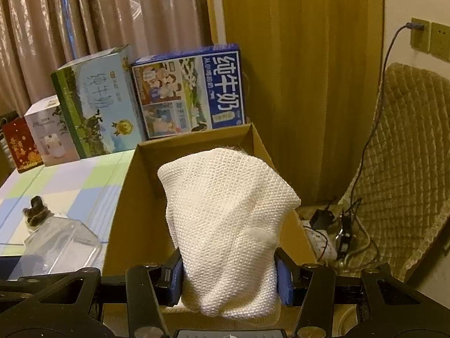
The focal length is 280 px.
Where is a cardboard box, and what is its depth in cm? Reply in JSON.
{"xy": [192, 91], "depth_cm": 66.8}
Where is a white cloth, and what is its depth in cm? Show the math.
Pixel: (229, 203)
Endpoints: (205, 314), (235, 150)
Span in pixels = sqrt((235 - 205)**2 + (314 - 150)**2) = 167 px
Actual span ~ 7.4 cm
Depth = focal length * actual span / span in pixels = 280 * 7.4 / 167 = 12.4 cm
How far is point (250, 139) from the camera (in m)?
0.49
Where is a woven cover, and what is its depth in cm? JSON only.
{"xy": [431, 137], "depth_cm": 52.1}
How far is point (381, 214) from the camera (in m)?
0.75
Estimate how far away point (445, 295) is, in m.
0.56
